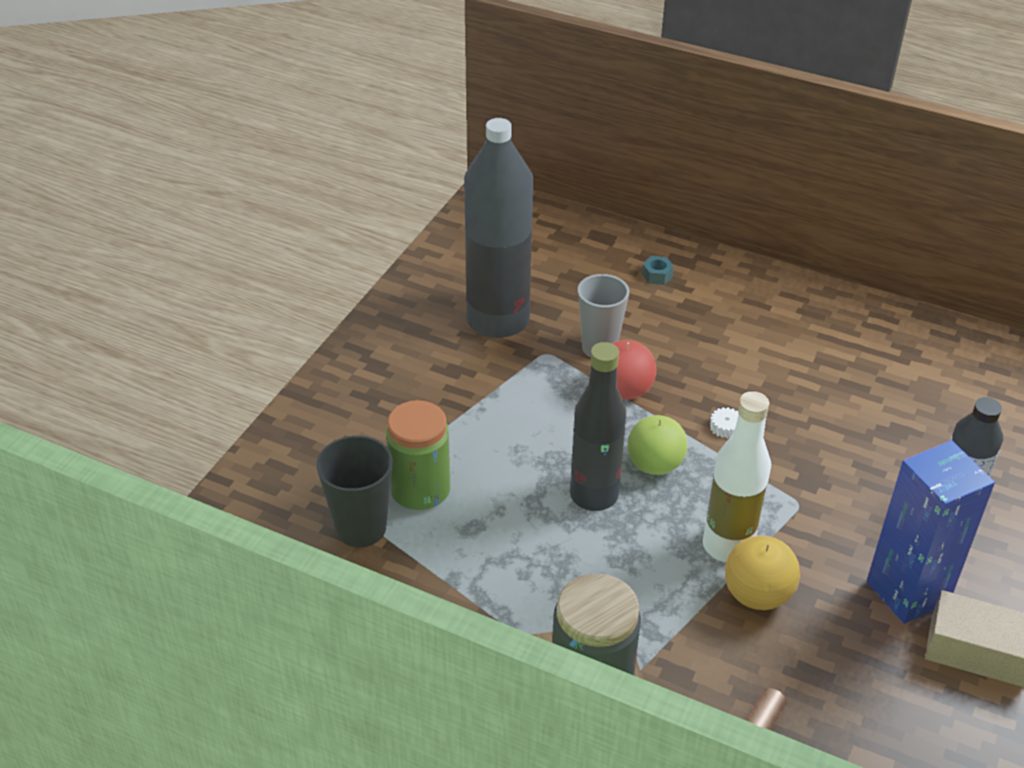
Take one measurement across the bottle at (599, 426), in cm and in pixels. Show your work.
Physical size ≈ 5.8 cm
Edge pixels: (573, 424), (624, 428)
Apparent size = √((624 - 573)² + (428 - 424)²) = 51 px
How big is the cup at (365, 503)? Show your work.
Physical size ≈ 12.7 cm
Edge pixels: (346, 437), (377, 541)
Apparent size = √((377 - 346)² + (541 - 437)²) = 109 px
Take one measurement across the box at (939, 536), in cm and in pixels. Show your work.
Physical size ≈ 9.4 cm
Edge pixels: (886, 516), (970, 548)
Apparent size = √((970 - 886)² + (548 - 516)²) = 90 px
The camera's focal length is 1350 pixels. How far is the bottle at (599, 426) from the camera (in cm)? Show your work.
Distance = focal length · physical size / apparent size = 1350 · 5.8 / 51 = 153.5 cm
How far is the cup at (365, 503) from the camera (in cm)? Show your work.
Distance = focal length · physical size / apparent size = 1350 · 12.7 / 109 = 157.3 cm
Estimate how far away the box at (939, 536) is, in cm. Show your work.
Distance = focal length · physical size / apparent size = 1350 · 9.4 / 90 = 141.0 cm
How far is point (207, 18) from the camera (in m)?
4.40
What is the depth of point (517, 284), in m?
1.80
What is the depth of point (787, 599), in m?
1.49
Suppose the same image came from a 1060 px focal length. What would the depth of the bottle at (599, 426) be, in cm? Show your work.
Distance = focal length · physical size / apparent size = 1060 · 5.8 / 51 = 120.5 cm
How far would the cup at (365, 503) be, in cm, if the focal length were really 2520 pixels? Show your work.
Distance = focal length · physical size / apparent size = 2520 · 12.7 / 109 = 293.6 cm
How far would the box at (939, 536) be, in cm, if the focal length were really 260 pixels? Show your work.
Distance = focal length · physical size / apparent size = 260 · 9.4 / 90 = 27.2 cm
